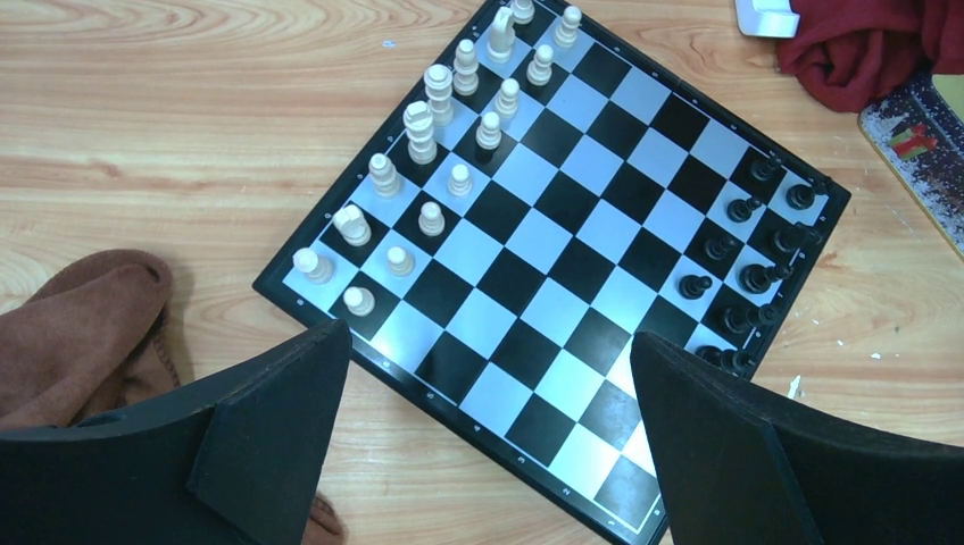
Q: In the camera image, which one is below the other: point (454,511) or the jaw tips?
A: point (454,511)
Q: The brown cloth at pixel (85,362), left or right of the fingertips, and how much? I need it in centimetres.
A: left by 21.5
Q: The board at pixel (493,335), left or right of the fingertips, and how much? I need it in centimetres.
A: right by 0.1
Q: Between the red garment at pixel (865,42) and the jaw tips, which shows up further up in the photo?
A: the red garment at pixel (865,42)
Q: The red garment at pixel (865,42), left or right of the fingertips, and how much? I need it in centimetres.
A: right by 24.5
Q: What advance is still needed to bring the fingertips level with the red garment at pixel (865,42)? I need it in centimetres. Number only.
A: 24.9
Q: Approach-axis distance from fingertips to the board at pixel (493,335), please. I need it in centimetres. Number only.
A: 8.1
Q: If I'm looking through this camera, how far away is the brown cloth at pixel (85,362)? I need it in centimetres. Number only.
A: 25.7
